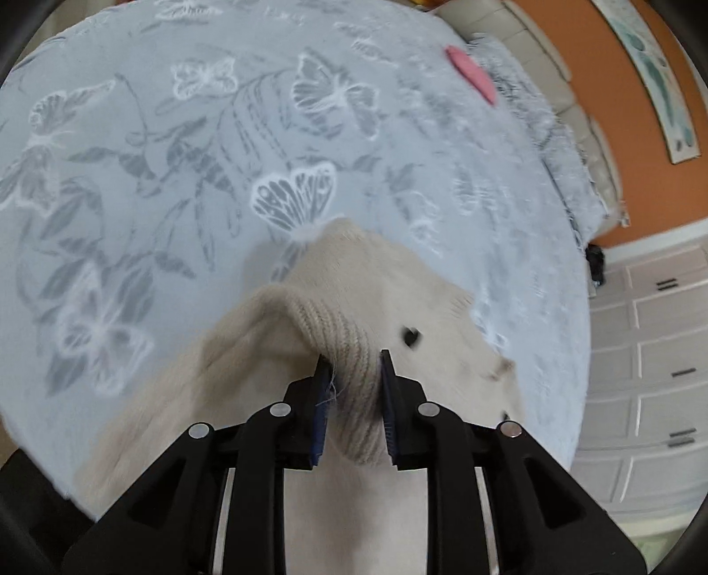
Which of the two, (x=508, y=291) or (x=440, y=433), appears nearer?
(x=440, y=433)

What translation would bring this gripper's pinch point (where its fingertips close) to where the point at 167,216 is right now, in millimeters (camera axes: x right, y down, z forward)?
(-114, -79, 6)

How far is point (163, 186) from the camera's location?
0.445 feet

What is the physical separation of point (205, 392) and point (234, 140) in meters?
0.173

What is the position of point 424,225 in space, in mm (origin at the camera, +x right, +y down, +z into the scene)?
(74, -64, 268)

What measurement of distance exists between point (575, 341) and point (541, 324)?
49.0cm

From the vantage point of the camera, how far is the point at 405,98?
32.8 centimetres

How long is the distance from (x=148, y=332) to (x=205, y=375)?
4.2 centimetres

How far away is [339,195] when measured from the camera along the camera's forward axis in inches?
8.34

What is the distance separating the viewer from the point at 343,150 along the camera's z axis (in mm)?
228

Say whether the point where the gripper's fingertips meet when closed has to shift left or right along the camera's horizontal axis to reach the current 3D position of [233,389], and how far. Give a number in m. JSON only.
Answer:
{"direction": "left", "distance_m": 0.066}

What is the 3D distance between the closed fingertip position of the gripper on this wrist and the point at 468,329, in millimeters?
182

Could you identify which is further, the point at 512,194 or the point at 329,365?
the point at 512,194

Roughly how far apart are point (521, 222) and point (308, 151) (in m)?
0.486

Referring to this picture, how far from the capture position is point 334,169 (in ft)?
0.709

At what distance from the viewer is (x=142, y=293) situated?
123 millimetres

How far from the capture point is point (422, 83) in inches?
15.13

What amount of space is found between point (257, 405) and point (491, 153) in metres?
0.625

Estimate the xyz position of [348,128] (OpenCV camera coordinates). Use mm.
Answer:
(-3, -158, 239)

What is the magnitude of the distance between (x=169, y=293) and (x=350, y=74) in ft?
1.064

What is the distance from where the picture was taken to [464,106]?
48.8 centimetres

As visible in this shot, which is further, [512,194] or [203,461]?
[512,194]

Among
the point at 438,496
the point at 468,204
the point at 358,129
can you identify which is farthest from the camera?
the point at 468,204

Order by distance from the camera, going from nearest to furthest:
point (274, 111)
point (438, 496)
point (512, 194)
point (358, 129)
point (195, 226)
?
1. point (438, 496)
2. point (195, 226)
3. point (274, 111)
4. point (358, 129)
5. point (512, 194)

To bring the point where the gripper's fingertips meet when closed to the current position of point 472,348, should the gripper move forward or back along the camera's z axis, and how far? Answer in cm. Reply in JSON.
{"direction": "forward", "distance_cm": 13.2}

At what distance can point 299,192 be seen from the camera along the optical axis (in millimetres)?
192

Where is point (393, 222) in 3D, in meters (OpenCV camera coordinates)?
(0.037, -0.060, 0.241)
